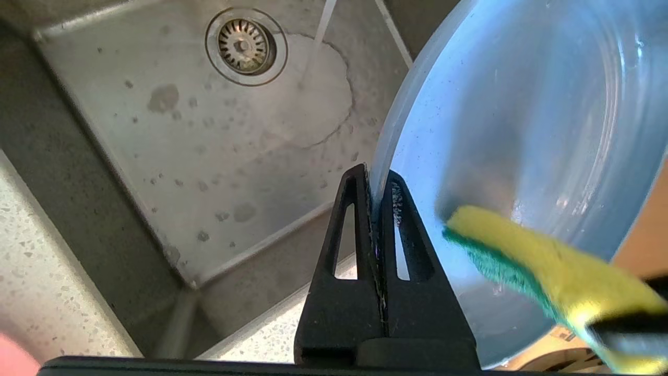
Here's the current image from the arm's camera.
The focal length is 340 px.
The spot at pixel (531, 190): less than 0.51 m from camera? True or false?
true
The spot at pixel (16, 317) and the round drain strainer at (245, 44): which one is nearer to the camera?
spot at pixel (16, 317)
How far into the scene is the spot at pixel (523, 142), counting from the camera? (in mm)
189
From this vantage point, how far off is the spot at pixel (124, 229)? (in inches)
15.1
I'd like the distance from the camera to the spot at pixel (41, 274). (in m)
0.240
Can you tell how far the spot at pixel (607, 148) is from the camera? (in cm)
20.7
